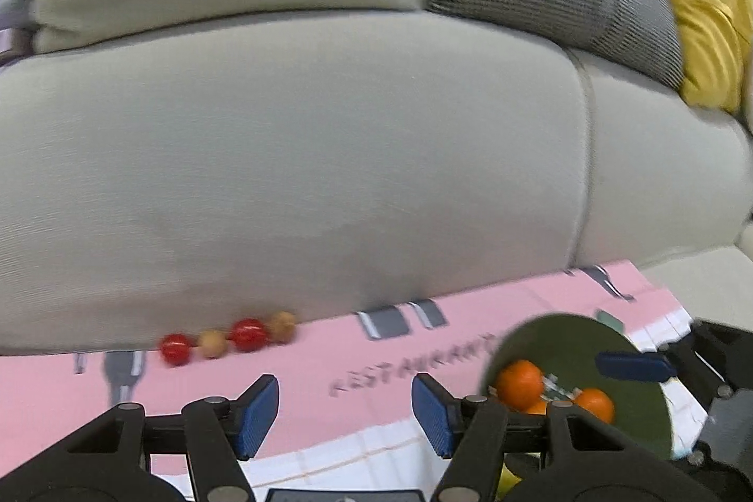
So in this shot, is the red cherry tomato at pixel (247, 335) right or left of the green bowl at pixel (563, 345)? left
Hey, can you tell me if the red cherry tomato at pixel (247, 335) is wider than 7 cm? no
